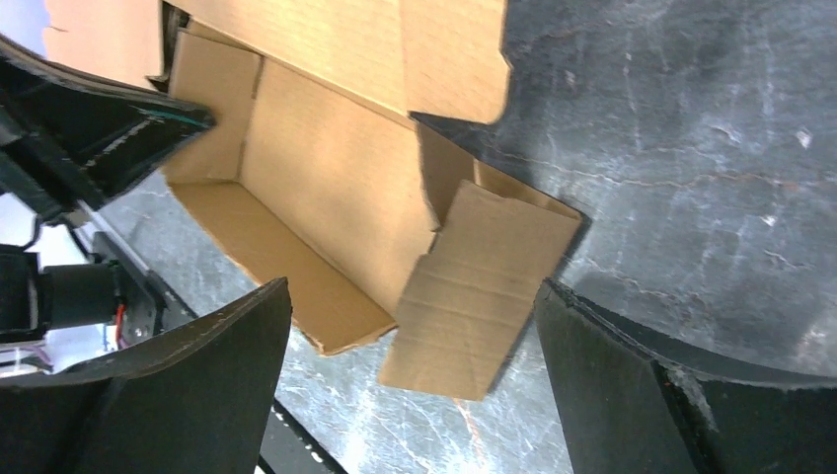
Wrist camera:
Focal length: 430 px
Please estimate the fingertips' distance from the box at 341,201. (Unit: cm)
About 10.2 centimeters
